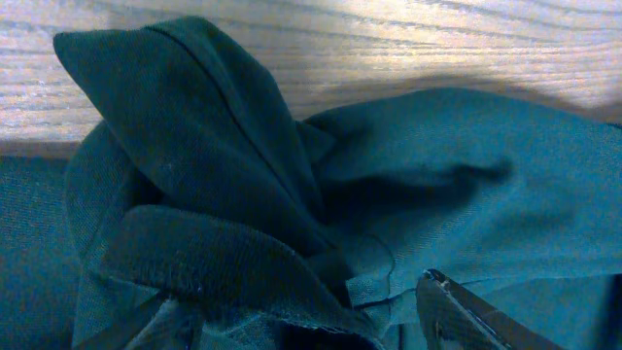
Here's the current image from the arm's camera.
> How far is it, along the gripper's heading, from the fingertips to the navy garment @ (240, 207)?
Roughly 27 mm.
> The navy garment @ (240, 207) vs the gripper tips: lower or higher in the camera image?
The navy garment @ (240, 207) is higher in the camera image.
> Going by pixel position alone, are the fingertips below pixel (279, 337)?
No.
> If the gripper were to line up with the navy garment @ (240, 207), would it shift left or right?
Pretty sure it's left.
